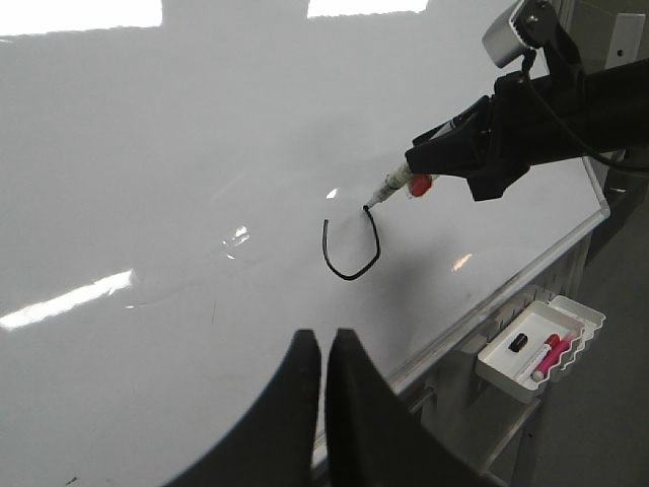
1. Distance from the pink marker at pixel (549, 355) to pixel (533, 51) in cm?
approximately 52.5 centimetres
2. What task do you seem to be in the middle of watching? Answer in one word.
Drawing
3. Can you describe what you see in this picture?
A black robotic gripper holds a marker against a whiteboard at the end of a curved black line, with a small white tray of items near the board's lower edge.
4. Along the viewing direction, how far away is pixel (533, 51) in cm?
approximately 32.2 centimetres
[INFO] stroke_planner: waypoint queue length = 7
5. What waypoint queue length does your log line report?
7 waypoints
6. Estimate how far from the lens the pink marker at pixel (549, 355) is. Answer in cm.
approximately 71.4 centimetres
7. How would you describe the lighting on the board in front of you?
Bright, with glare reflections
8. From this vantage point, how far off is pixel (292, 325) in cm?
approximately 40.4 centimetres
